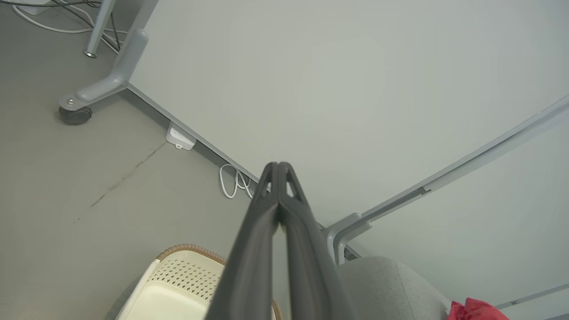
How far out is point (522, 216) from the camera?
32.72 inches

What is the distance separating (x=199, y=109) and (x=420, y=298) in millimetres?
810

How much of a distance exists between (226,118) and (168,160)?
0.23 meters

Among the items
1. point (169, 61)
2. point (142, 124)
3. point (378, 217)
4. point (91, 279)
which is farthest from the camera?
point (378, 217)

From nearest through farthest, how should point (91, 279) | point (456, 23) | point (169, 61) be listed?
point (91, 279), point (456, 23), point (169, 61)

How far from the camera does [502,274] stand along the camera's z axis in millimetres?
1055

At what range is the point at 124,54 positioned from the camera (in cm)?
59.1

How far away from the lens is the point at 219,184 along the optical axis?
77.9 centimetres

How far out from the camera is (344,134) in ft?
2.29

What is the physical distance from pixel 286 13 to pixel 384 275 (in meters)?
0.73

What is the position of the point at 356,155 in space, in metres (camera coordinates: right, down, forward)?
(0.243, 0.008, 0.737)

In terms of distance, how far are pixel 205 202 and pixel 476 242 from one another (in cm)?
116.0

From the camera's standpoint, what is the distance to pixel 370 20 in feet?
1.73

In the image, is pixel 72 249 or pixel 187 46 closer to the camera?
pixel 72 249

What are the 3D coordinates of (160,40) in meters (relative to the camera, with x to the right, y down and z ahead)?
(-0.341, -0.309, 0.581)

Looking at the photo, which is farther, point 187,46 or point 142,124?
point 142,124

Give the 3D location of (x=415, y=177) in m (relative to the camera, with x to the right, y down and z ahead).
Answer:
(0.469, 0.087, 0.771)

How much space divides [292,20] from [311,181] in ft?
1.72

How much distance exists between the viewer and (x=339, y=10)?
52.0 centimetres

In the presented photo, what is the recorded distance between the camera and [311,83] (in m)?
0.62

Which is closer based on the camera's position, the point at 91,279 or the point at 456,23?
the point at 91,279

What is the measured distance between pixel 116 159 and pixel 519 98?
45.03 inches

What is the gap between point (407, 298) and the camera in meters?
0.52
